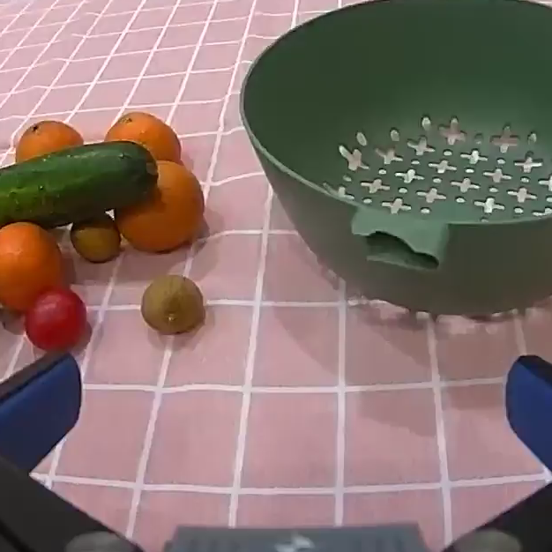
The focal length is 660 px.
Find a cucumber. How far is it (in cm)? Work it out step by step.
Pixel: (63, 187)
Opposite edges: (41, 156), (61, 225)
Size in the image = sqrt((61 - 41)^2 + (225 - 156)^2) = 72 px
Physical size ≈ 3.5 cm
Distance = focal length * physical size / size in the image = 660 * 3.5 / 72 = 32.1 cm
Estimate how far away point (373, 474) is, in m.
0.226
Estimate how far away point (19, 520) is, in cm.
6.1
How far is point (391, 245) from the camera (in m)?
0.210
